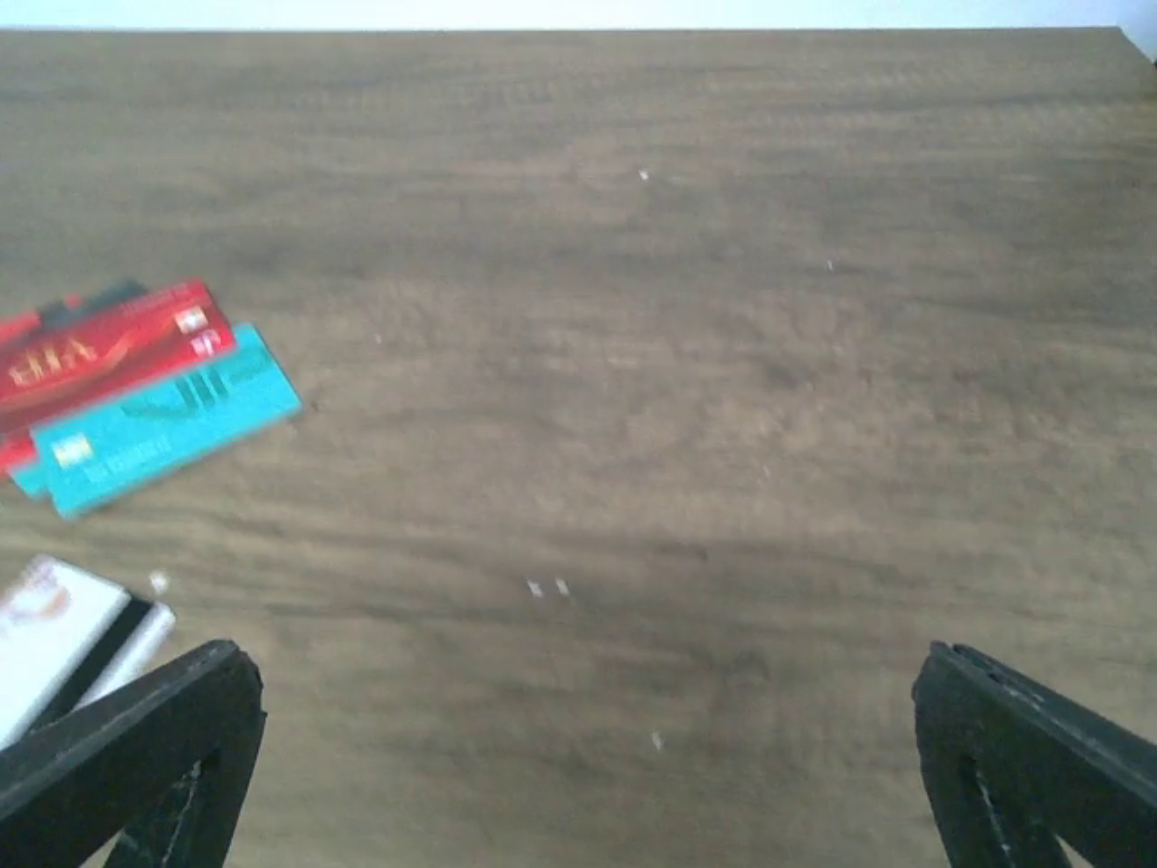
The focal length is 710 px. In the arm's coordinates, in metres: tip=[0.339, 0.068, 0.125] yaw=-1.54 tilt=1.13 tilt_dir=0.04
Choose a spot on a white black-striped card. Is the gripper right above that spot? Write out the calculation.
White black-striped card: pixel (78, 637)
Going straight down, the gripper lands at: (593, 836)
Offset right in the picture ≈ -0.155 m
Offset up in the picture ≈ 0.050 m
Picture right, in the arm's axes = (cos(yaw), sin(yaw)) = (cos(-1.54), sin(-1.54)) = (0.031, -1.000)
Picture up, in the arm's axes = (-sin(yaw), cos(yaw)) = (1.000, 0.031)
Move = offset right × picture right + offset up × picture up = -0.155 × (0.031, -1.000) + 0.050 × (1.000, 0.031) = (0.045, 0.157) m
New position = tip + move = (0.339, 0.068) + (0.045, 0.157) = (0.384, 0.225) m
Length of the move = √(0.045² + 0.157²) = 0.163 m
Lined up (within 0.02 m)? 0.163 ≥ 0.02, so no
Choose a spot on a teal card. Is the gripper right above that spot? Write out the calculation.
Teal card: pixel (98, 452)
Going straight down, the gripper lands at: (593, 836)
Offset right in the picture ≈ -0.176 m
Offset up in the picture ≈ 0.117 m
Picture right, in the arm's axes = (cos(yaw), sin(yaw)) = (cos(-1.54), sin(-1.54)) = (0.031, -1.000)
Picture up, in the arm's axes = (-sin(yaw), cos(yaw)) = (1.000, 0.031)
Move = offset right × picture right + offset up × picture up = -0.176 × (0.031, -1.000) + 0.117 × (1.000, 0.031) = (0.112, 0.180) m
New position = tip + move = (0.339, 0.068) + (0.112, 0.180) = (0.451, 0.248) m
Length of the move = √(0.112² + 0.180²) = 0.212 m
Lined up (within 0.02 m)? 0.212 ≥ 0.02, so no
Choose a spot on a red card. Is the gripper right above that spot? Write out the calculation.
Red card: pixel (163, 333)
Going straight down, the gripper lands at: (593, 836)
Offset right in the picture ≈ -0.177 m
Offset up in the picture ≈ 0.179 m
Picture right, in the arm's axes = (cos(yaw), sin(yaw)) = (cos(-1.54), sin(-1.54)) = (0.031, -1.000)
Picture up, in the arm's axes = (-sin(yaw), cos(yaw)) = (1.000, 0.031)
Move = offset right × picture right + offset up × picture up = -0.177 × (0.031, -1.000) + 0.179 × (1.000, 0.031) = (0.174, 0.183) m
New position = tip + move = (0.339, 0.068) + (0.174, 0.183) = (0.513, 0.251) m
Length of the move = √(0.174² + 0.183²) = 0.253 m
Lined up (within 0.02 m)? 0.253 ≥ 0.02, so no
